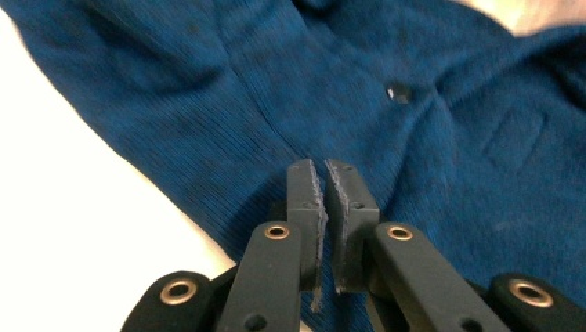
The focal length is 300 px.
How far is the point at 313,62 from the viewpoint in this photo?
16.7 cm

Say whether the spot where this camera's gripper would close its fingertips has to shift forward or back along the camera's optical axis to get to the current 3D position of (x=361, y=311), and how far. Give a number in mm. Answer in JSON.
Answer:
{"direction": "back", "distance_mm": 19}

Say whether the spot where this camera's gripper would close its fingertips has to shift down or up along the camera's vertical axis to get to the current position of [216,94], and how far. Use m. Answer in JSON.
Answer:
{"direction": "up", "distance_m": 0.039}

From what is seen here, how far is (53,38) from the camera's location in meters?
0.139

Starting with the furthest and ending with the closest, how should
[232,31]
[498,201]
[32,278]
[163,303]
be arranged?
1. [232,31]
2. [498,201]
3. [32,278]
4. [163,303]

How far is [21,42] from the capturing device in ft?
0.454

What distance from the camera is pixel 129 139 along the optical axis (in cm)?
11.4

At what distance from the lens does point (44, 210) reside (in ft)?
0.387

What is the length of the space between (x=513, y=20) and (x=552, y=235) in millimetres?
162

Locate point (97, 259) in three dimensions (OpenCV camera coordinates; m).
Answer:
(-0.075, 0.035, 0.114)

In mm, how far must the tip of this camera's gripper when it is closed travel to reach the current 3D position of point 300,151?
22

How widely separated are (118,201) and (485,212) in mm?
156

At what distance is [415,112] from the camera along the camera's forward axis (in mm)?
159

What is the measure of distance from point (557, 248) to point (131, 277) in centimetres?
17.0

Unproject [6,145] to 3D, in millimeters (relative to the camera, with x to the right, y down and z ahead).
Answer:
(-121, -9, 126)

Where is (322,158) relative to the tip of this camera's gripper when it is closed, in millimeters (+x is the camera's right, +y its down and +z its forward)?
(3, -11, 17)

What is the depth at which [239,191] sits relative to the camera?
0.358 feet

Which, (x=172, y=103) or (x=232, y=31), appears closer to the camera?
(x=172, y=103)

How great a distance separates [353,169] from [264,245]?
4.3cm

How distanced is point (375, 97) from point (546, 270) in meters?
0.105

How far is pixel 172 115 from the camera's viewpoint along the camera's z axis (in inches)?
4.87

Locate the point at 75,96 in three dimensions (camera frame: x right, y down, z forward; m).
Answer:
(-0.092, -0.030, 0.126)

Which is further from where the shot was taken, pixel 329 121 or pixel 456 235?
pixel 329 121

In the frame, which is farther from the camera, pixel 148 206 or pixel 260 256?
pixel 148 206

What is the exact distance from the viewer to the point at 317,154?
0.131 metres

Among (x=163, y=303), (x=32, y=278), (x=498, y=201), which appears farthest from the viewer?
(x=498, y=201)
